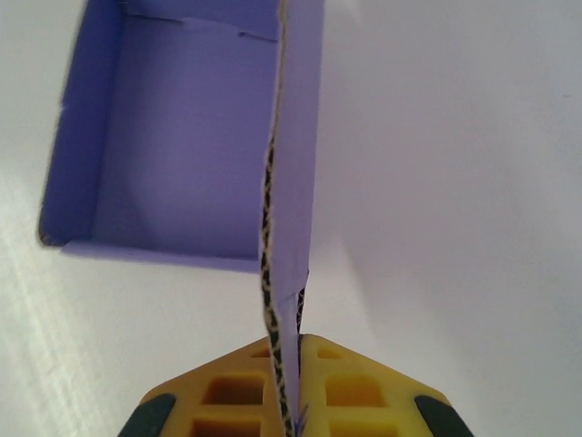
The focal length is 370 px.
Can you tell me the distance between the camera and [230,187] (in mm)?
221

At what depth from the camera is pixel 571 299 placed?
224mm

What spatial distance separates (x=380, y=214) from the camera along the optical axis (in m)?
0.225

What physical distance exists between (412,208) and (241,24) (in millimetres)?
155

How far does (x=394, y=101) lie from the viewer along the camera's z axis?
0.234 metres

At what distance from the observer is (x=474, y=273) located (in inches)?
8.79

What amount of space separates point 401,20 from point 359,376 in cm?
24.0

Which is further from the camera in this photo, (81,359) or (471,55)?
(471,55)

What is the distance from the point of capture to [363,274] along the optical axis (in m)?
0.220

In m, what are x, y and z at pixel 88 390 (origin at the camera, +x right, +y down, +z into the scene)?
(-0.111, 0.095, 0.205)

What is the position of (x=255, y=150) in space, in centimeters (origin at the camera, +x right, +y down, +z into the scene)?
(-2.1, -4.1, 22.5)

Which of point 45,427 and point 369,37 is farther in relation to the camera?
point 369,37

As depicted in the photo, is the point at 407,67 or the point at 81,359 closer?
the point at 81,359

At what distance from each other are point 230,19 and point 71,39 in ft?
0.325

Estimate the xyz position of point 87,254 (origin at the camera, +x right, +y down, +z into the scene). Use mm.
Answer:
(-110, 20, 202)

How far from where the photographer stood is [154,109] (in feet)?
0.738

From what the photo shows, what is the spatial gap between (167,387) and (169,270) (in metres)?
0.155

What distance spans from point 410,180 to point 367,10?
115 mm

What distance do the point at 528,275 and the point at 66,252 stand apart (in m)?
0.269

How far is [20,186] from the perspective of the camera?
216mm

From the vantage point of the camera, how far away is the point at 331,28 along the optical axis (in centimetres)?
23.8
